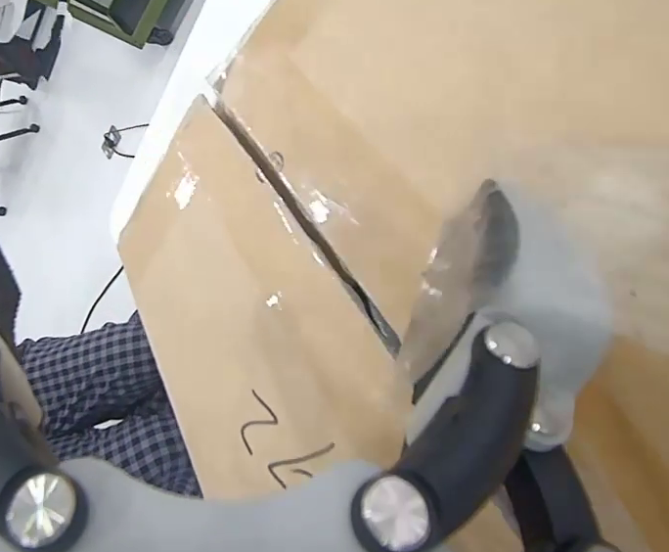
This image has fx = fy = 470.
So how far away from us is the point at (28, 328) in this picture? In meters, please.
Around 2.009 meters.
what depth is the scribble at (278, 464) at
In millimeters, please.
Around 184 millimeters.
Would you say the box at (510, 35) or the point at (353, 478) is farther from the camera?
The box at (510, 35).
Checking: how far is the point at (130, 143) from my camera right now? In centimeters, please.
Around 162.1 centimeters.
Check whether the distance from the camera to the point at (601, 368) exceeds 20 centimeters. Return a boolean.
False
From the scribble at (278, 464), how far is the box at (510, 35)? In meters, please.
Around 0.164 meters.
